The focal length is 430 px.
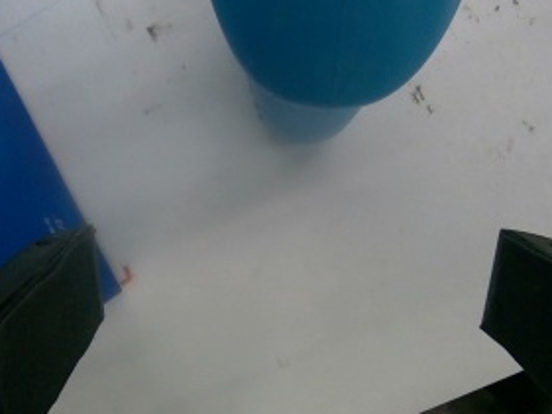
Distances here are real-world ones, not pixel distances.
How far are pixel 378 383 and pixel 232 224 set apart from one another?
12.4cm

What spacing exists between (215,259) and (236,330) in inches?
1.70

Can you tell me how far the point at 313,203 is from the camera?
0.236m

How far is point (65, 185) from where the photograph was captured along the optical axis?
0.764 ft

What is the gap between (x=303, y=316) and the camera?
0.797ft

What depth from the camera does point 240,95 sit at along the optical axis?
0.231 meters

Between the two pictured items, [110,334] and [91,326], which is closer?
[91,326]

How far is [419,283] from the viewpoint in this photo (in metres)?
0.241

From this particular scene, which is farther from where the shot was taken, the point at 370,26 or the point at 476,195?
the point at 476,195

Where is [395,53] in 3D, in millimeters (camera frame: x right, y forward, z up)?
(22, 81, 28)

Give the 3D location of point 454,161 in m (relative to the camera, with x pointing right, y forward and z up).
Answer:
(0.094, 0.233, 0.024)

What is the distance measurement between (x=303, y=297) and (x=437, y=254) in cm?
7.7

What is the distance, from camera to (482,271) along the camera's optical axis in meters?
0.239

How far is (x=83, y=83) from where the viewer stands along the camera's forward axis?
0.757ft

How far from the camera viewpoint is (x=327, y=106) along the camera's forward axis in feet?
0.295

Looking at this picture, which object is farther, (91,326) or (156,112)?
(156,112)

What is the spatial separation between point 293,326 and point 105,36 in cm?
19.3

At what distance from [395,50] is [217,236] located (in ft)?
0.570

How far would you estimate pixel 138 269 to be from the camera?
0.241m

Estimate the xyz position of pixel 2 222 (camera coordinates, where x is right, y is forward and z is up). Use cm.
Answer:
(-11.5, 17.1, -0.7)

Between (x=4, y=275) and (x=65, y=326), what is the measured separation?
1.5 centimetres
